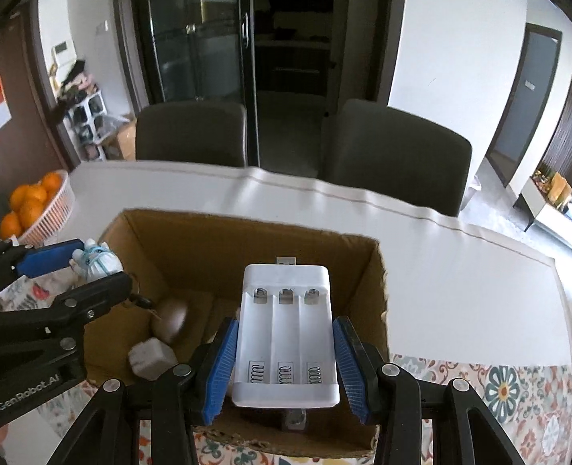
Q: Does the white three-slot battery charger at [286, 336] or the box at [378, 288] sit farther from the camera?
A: The box.
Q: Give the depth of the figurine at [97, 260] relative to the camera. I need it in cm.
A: 11.4 centimeters.
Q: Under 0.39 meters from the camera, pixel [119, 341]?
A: Yes.
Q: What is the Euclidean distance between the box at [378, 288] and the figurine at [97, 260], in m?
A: 0.180 meters.
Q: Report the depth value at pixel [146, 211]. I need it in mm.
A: 200 millimeters.
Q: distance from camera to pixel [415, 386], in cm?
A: 5.8 centimeters.
